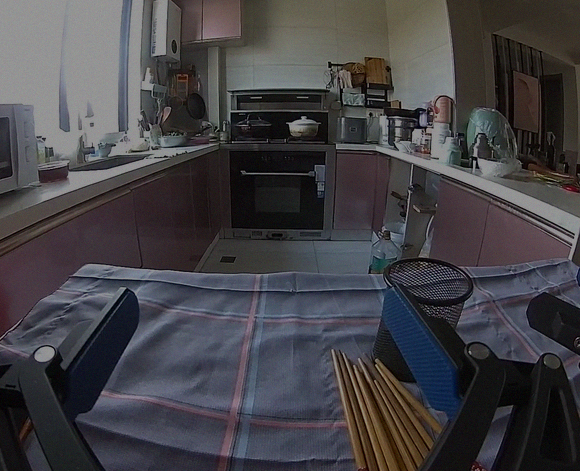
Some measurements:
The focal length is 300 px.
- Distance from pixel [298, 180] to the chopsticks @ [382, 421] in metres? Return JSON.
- {"result_m": 2.19}
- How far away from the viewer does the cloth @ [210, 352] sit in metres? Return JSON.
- {"result_m": 0.29}
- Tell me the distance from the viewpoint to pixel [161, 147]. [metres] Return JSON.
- {"result_m": 1.97}
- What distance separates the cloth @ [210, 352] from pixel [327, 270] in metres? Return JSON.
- {"result_m": 1.77}
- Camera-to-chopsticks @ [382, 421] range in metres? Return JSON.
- {"result_m": 0.21}
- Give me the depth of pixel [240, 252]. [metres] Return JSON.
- {"result_m": 2.25}
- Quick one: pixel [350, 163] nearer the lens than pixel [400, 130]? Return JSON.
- {"result": false}
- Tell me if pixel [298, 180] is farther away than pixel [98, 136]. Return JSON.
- {"result": true}
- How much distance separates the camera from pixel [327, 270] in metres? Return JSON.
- {"result_m": 2.02}
